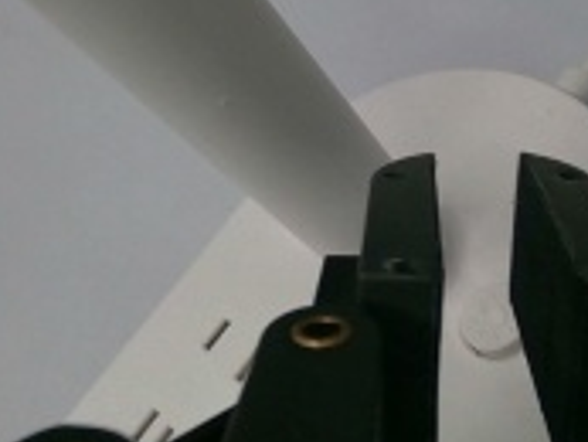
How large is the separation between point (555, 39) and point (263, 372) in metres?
0.165

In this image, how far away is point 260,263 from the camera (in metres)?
0.174

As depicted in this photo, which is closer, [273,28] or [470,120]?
[273,28]

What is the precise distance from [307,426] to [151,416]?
0.394 ft

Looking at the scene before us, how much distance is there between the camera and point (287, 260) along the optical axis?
17.1cm

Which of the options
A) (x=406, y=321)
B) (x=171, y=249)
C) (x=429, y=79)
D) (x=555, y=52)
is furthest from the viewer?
(x=171, y=249)

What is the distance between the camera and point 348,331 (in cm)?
6.9

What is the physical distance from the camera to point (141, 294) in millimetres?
235

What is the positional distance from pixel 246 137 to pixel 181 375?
0.082 meters

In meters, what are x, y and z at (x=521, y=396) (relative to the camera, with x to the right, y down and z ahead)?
(0.040, 0.031, 0.129)

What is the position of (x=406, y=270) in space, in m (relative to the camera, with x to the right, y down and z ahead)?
(0.011, 0.005, 0.073)

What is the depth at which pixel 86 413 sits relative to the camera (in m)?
0.181

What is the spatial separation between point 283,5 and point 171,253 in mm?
98

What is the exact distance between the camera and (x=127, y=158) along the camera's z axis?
0.270 metres

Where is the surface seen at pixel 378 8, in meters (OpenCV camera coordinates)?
(0.028, -0.071, 0.239)

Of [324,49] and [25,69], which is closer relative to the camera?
[324,49]

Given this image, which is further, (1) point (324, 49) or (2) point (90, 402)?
(1) point (324, 49)

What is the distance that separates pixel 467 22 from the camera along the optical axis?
0.708ft

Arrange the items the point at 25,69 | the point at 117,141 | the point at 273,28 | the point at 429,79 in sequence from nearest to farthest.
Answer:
1. the point at 273,28
2. the point at 429,79
3. the point at 117,141
4. the point at 25,69

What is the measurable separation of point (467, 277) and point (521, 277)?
0.049 m

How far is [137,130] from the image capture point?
274 mm

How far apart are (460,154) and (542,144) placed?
18 mm

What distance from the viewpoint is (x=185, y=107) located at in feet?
0.328
